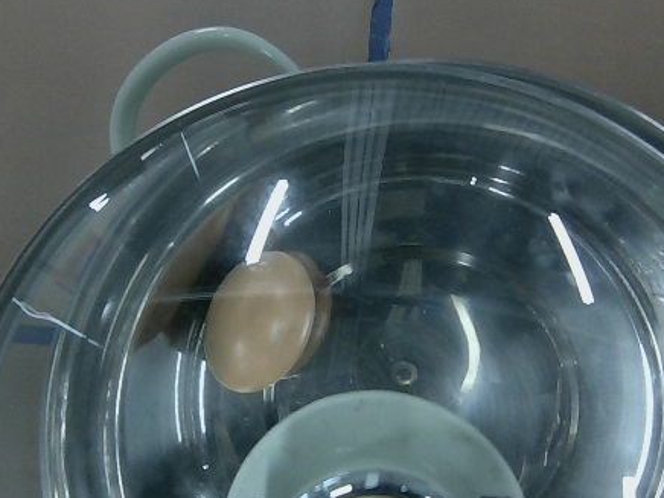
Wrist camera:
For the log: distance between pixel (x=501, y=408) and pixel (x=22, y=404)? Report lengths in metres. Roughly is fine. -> Roughly 0.19 m in a straight line.
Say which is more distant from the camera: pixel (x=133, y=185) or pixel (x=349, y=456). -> That's pixel (x=133, y=185).
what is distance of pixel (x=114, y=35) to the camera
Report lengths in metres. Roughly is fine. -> Maybe 0.37 m.
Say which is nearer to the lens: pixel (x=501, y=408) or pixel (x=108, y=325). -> That's pixel (x=108, y=325).
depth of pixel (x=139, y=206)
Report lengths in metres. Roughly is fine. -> Looks like 0.23 m.
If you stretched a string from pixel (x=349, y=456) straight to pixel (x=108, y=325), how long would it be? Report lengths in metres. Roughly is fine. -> It's about 0.11 m.
